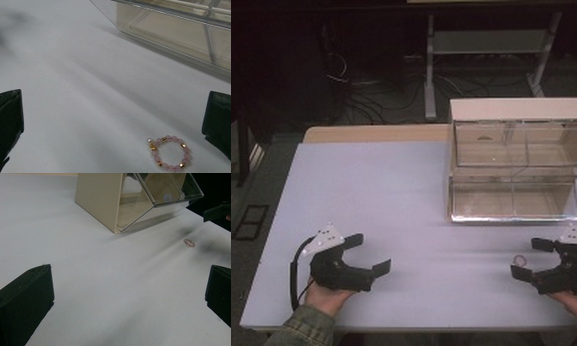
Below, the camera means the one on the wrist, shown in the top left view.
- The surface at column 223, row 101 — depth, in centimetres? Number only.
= 7.9
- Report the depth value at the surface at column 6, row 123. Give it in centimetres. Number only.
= 7.2
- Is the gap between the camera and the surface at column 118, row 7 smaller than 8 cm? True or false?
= False
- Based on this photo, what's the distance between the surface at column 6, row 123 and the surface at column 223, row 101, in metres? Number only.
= 0.087
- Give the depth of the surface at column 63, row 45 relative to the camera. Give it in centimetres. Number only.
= 26.6
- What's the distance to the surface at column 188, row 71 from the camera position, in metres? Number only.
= 0.195
